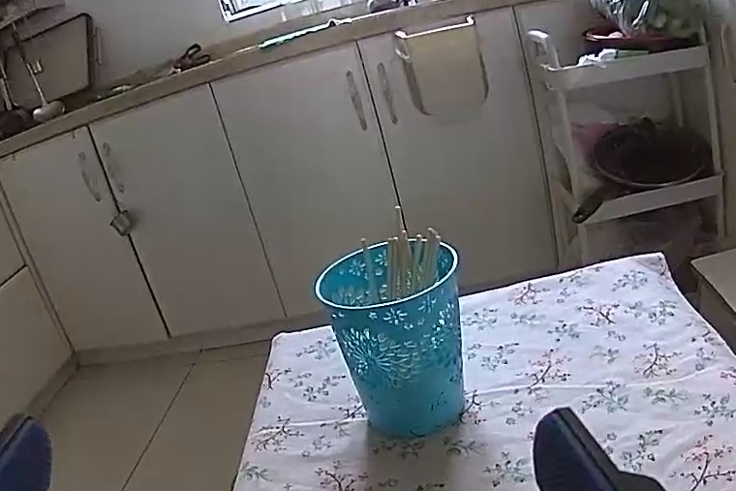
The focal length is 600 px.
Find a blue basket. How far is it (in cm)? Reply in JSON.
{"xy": [398, 346], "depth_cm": 50.6}
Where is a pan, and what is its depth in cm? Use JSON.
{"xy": [629, 158], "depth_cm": 115.4}
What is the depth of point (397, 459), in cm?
53.5
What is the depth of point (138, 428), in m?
1.474
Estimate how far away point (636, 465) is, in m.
0.416
